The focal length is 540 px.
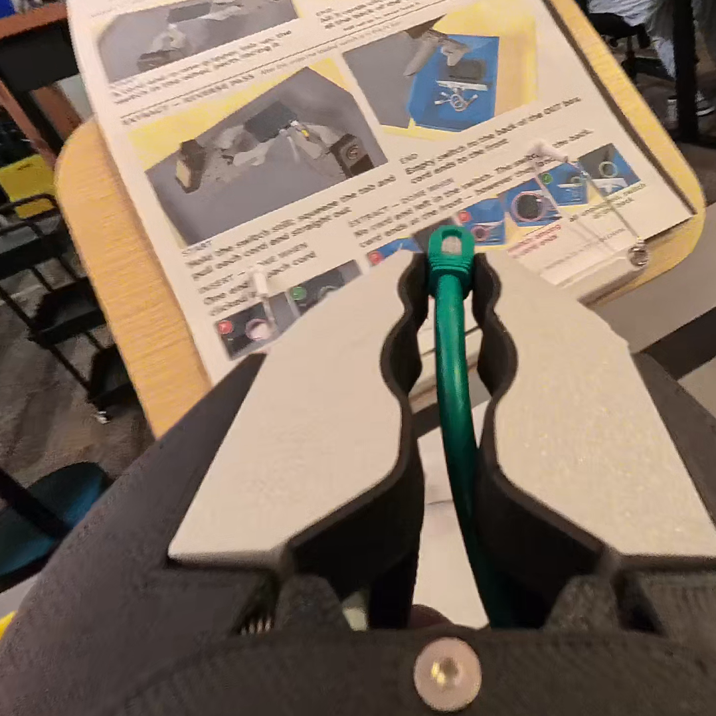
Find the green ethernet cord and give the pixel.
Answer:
[452,356]

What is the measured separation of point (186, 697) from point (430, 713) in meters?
0.02

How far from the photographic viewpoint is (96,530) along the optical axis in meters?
0.07

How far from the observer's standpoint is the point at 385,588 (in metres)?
0.33

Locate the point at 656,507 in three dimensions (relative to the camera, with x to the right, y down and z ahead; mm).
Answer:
(38, 19, 64)

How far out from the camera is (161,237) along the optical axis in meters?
0.31

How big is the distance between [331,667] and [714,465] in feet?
0.18

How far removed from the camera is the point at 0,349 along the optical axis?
3.24 metres

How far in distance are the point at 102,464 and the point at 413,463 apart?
2125mm

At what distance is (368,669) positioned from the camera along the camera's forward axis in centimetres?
5.3

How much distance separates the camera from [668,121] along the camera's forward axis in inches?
94.18

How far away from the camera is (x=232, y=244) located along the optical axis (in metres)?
0.31

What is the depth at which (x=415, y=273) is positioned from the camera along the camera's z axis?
0.387 feet

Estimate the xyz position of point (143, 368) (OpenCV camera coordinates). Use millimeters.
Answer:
(-105, 2, 302)
